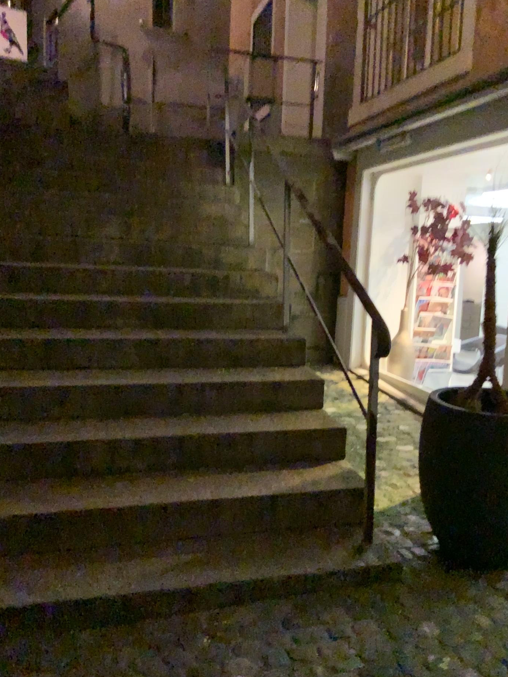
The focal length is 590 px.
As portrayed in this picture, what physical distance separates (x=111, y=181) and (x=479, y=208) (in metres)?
3.20

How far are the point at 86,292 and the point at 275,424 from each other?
146cm

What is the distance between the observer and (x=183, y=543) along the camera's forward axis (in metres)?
2.29

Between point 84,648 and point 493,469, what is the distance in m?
1.58

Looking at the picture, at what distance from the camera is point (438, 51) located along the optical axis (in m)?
4.16

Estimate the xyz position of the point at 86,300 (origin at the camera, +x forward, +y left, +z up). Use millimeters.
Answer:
(3441, 980, 224)

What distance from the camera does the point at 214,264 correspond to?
12.8 feet

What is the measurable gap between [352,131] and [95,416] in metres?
3.34

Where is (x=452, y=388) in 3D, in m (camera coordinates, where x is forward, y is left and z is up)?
(2.50, -0.85, -0.21)

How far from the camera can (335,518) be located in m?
2.52

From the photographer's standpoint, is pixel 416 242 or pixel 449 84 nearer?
pixel 449 84

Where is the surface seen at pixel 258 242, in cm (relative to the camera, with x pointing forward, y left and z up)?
(415, -3, 68)

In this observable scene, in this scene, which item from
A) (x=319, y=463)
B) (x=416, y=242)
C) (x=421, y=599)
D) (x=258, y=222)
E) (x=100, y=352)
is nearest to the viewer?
(x=421, y=599)

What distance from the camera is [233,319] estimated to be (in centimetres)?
352

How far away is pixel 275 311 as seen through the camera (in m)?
3.66

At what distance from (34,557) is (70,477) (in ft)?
1.27

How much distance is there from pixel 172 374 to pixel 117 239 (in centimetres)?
133

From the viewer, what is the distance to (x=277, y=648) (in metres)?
1.91

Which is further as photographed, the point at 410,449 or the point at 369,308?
the point at 410,449

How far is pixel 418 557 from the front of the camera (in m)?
2.39

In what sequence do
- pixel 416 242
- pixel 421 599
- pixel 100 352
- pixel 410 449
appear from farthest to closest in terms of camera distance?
pixel 416 242 > pixel 410 449 > pixel 100 352 > pixel 421 599

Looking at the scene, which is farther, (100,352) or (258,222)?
(258,222)

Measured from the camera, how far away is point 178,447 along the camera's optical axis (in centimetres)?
266
